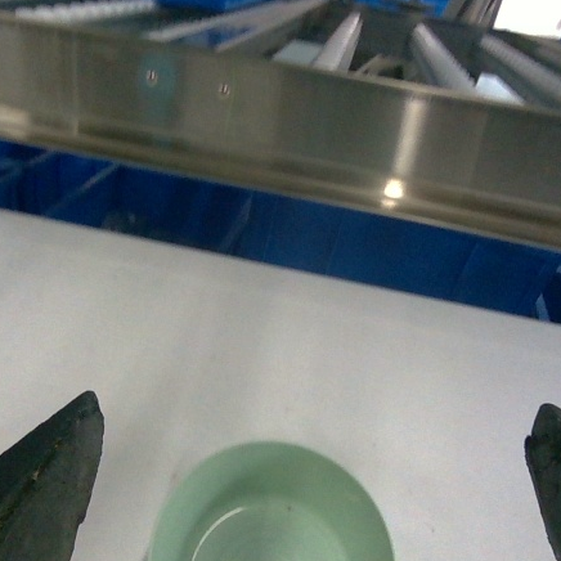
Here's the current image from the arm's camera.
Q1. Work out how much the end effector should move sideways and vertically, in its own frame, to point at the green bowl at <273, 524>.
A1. 11mm to the left, 198mm down

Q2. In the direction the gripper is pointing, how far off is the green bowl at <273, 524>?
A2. 117mm

